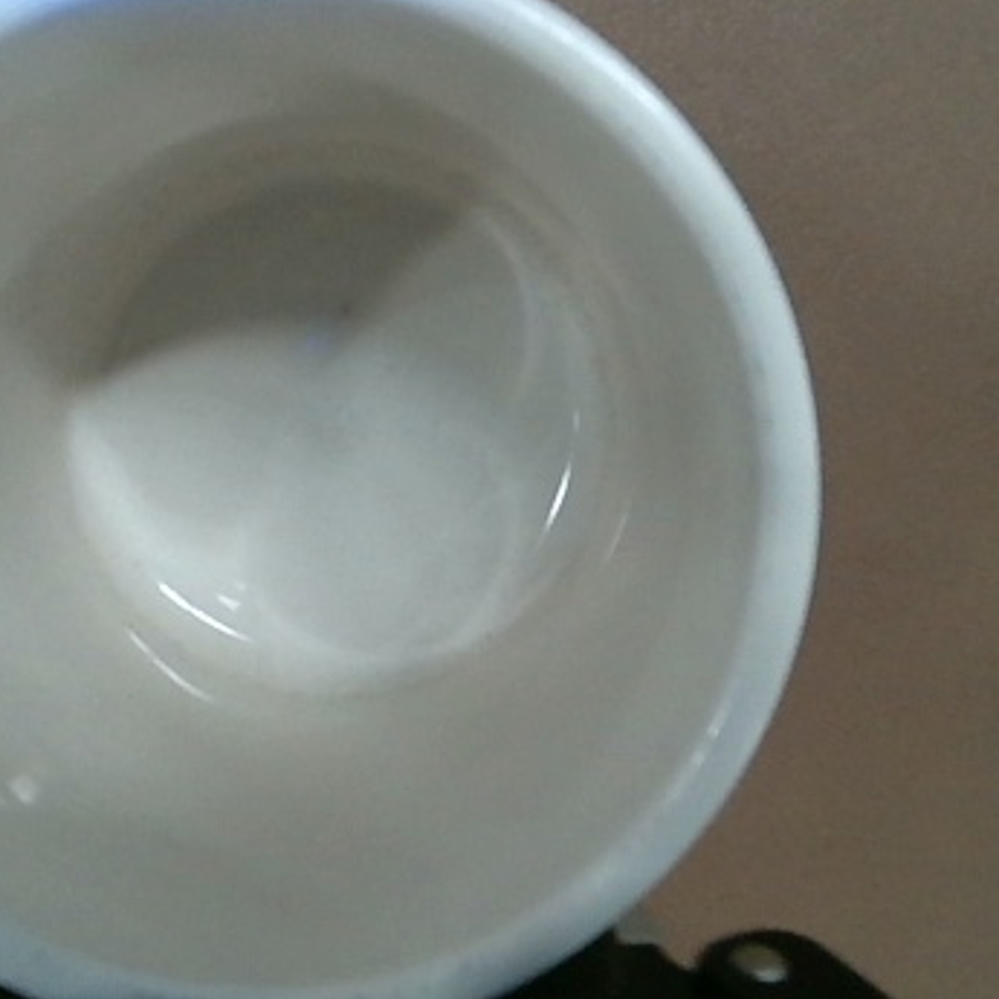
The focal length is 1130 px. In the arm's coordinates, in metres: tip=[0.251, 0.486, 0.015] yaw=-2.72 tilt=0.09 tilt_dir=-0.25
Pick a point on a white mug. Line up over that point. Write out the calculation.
White mug: at (256, 447)
Going straight down, the gripper lands at: (332, 832)
Error right in the image ≈ -0.013 m
Error up in the image ≈ 0.055 m
Image right, in the arm's axes = (cos(yaw), sin(yaw)) = (cos(-2.72), sin(-2.72)) = (-0.912, -0.409)
Image up, in the arm's axes = (-sin(yaw), cos(yaw)) = (0.409, -0.912)
Move = error right × image right + error up × image up = -0.013 × (-0.912, -0.409) + 0.055 × (0.409, -0.912) = (0.034, -0.045) m
Target = tip + move = (0.251, 0.486) + (0.034, -0.045) = (0.285, 0.441) m
Length of the move = √(0.034² + (-0.045)²) = 0.056 m
Already lined up (within 0.02 m)? 0.056 ≥ 0.02, so no
